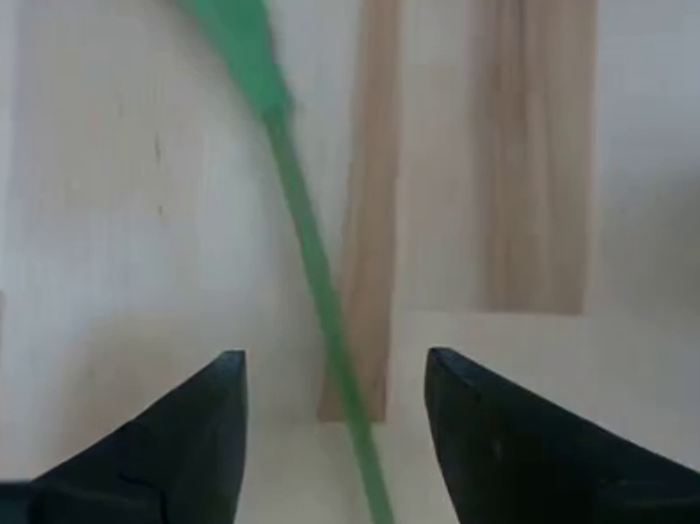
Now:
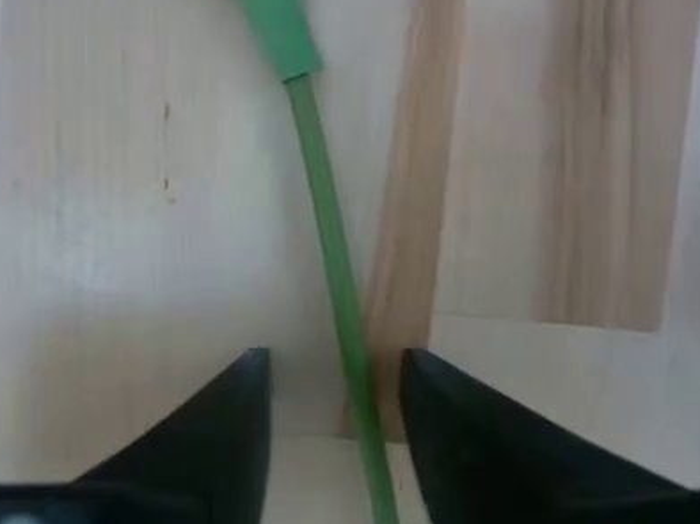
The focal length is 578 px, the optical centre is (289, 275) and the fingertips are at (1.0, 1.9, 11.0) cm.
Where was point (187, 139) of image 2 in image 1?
[177, 170]
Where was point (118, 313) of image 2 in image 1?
[124, 323]
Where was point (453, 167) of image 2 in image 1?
[402, 184]
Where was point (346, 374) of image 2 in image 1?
[328, 368]
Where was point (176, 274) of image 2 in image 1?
[173, 286]
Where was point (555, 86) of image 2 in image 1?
[481, 114]
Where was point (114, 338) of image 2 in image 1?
[122, 345]
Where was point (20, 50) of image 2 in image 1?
[30, 103]
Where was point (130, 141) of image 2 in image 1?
[128, 174]
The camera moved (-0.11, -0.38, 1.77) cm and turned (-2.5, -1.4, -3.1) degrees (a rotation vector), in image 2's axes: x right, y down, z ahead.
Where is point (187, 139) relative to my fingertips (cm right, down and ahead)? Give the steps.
In image 1: (177, 170)
Lens distortion: small
Corrected for the turn = (177, 170) rotated by (2.5, 1.4, 3.1) degrees = (197, 139)
Shift in x = 197 - 187 = 10 px
Pixels from centre = 197 - 289 = -92 px
Depth = (focal length × move right - pixels from centre × move ahead) / shift = (578 × (-0.11) - (-92) × 1.77) / 10 = (-63.58 - (-162.84)) / 10 = 99.26 / 10 = 9.9 cm
Right of the camera = (x - centre x) × depth / focal length = (187 - 289) × 9.9 / 578 = -1.7 cm
Down from the camera = (y - centre y) × depth / focal length = (139 - 275) × 9.9 / 578 = -2.3 cm
From the fingertips = (right, down, depth) - fingertips = (-1.7, -2.3, 9.9) - (1.0, 1.9, 11.0) = (-2.7, -4.2, -1.1) cm
Between the fingers? no
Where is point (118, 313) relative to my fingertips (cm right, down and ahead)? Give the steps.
In image 1: (124, 323)
Lens distortion: small
Corrected for the turn = (124, 323) rotated by (2.5, 1.4, 3.1) degrees = (138, 289)
Shift in y = 289 - 313 = -24 px
Pixels from centre = 289 - 275 = 14 px
Depth = (focal length × move down - pixels from centre × move ahead) / shift = (578 × (-0.38) - 14 × 1.77) / (-24) = (-219.64 - 24.78) / (-24) = -244.42 / (-24) = 10.2 cm
Right of the camera = (x - centre x) × depth / focal length = (118 - 289) × 10.2 / 578 = -3.0 cm
Down from the camera = (y - centre y) × depth / focal length = (313 - 275) × 10.2 / 578 = 0.7 cm
From the fingertips = (right, down, depth) - fingertips = (-3.0, 0.7, 10.2) - (1.0, 1.9, 11.0) = (-4.0, -1.2, -0.8) cm
Between the fingers? maybe
